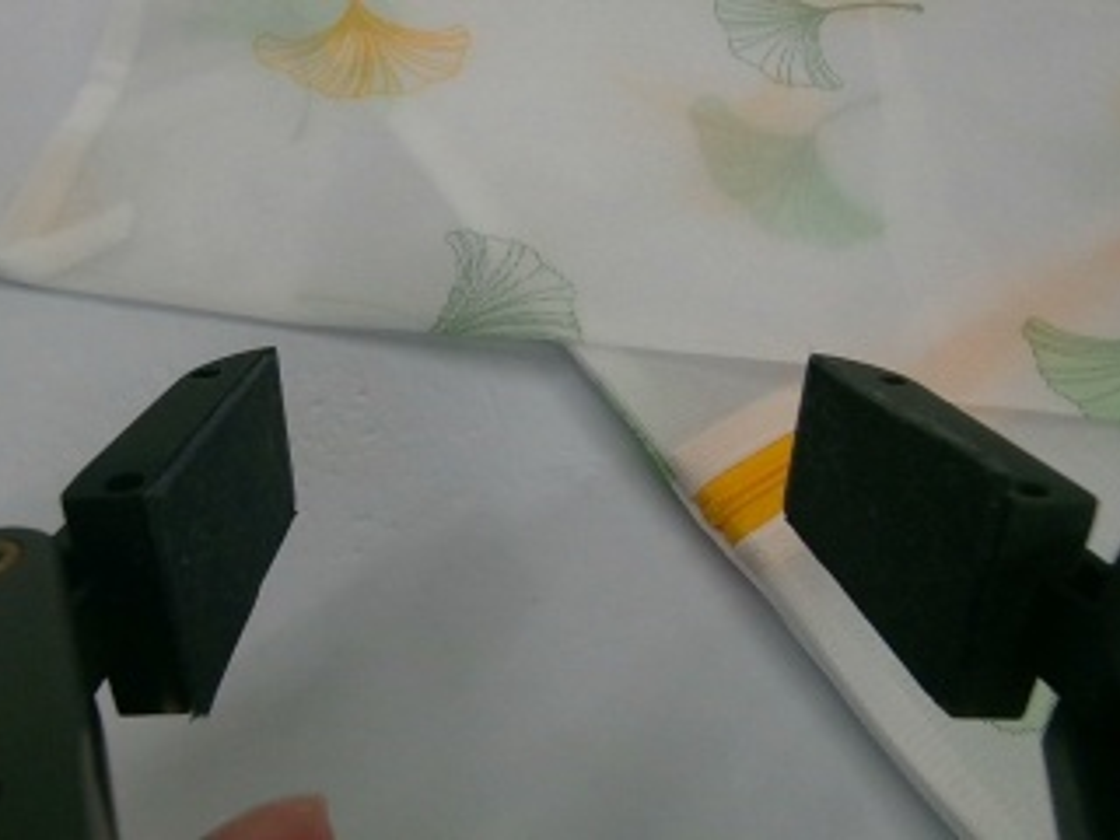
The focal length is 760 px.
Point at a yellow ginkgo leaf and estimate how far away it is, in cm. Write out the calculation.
Location: (362, 61)
Edge pixels: (257, 49), (467, 49)
Apparent size = 467 - 257 = 210 px
Physical size ≈ 5.7 cm
Depth = focal length · physical size / apparent size = 760 · 5.7 / 210 = 20.6 cm
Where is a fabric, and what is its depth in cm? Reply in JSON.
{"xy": [708, 187], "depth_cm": 18.5}
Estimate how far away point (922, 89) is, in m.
0.205
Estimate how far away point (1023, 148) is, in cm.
19.7
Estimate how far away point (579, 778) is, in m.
0.124
